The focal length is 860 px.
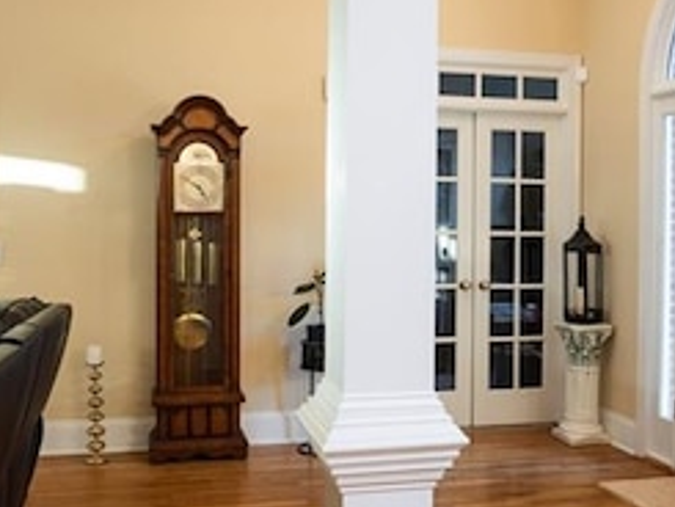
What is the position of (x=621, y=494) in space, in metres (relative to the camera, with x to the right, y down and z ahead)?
(1.34, 1.13, 4.10)

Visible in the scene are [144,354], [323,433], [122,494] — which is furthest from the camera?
[144,354]

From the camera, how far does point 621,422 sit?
16.4ft

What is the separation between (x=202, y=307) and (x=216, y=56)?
1.42 metres

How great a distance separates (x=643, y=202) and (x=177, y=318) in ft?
8.64

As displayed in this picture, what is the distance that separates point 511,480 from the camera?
14.2ft

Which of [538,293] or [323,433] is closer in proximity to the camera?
[323,433]

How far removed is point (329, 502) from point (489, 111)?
376 cm

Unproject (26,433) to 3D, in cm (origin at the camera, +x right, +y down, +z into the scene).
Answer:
(-107, 62, 300)

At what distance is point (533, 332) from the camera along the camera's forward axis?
5.53 meters

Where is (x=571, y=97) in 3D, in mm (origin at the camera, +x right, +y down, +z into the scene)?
(1487, -991, 5411)

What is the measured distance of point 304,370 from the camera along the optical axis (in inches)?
198

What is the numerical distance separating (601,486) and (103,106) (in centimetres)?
327

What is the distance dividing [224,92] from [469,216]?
1693 mm

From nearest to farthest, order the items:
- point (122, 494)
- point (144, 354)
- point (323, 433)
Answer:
point (323, 433) < point (122, 494) < point (144, 354)

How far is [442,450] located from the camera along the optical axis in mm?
1850

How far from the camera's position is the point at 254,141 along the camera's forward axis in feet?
16.2

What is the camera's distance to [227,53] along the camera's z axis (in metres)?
4.88

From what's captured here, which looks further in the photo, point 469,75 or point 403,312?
point 469,75

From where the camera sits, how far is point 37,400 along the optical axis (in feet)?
9.71

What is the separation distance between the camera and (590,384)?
5.16 metres

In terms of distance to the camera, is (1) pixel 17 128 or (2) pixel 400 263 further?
(1) pixel 17 128

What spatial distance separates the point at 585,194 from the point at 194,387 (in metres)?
2.67
